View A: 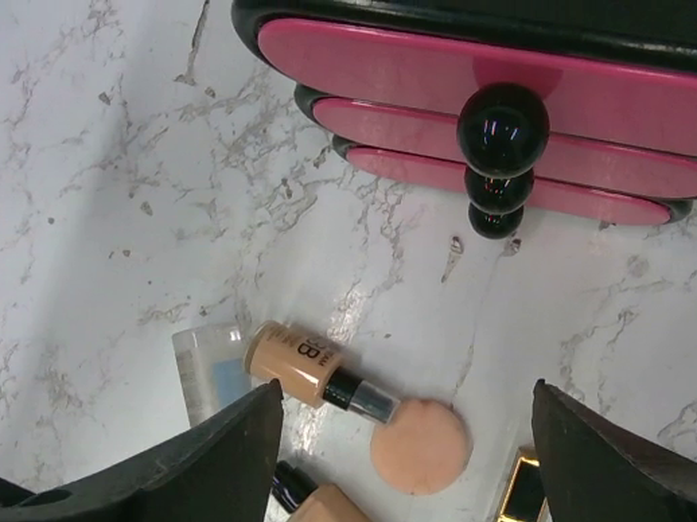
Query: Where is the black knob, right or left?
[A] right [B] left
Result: A
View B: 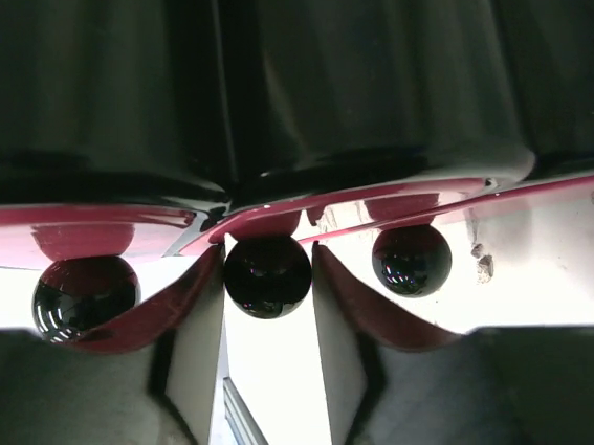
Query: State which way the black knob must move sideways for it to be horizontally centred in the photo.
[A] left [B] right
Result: A
